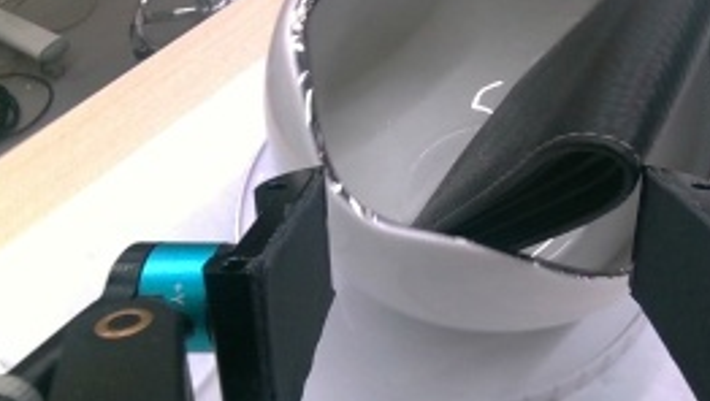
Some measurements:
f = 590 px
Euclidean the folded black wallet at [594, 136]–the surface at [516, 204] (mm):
23
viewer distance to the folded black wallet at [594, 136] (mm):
107
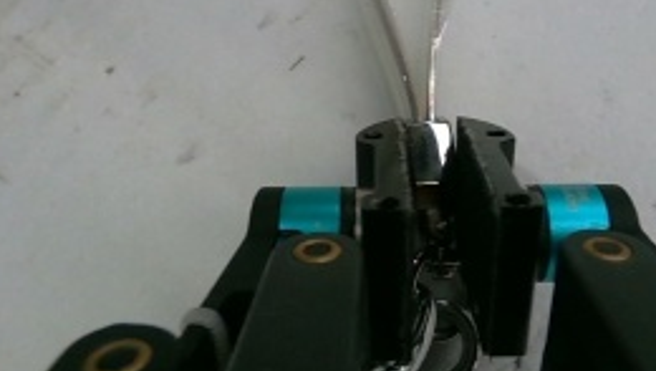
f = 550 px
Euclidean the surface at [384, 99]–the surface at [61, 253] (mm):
74
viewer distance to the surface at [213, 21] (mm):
137
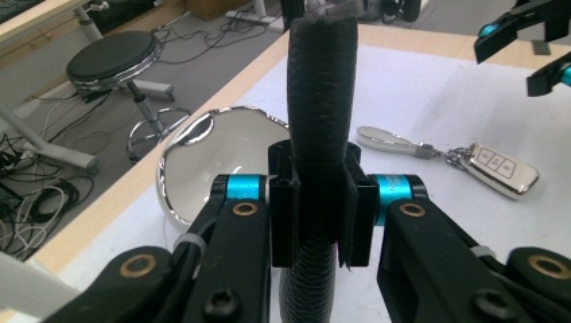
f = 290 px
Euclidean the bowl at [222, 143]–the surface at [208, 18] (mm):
2381
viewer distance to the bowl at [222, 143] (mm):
312
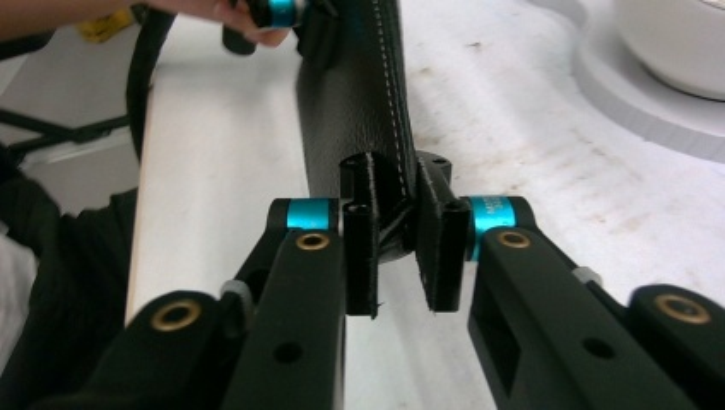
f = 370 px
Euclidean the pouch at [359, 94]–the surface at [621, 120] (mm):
173
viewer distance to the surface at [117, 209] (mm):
363
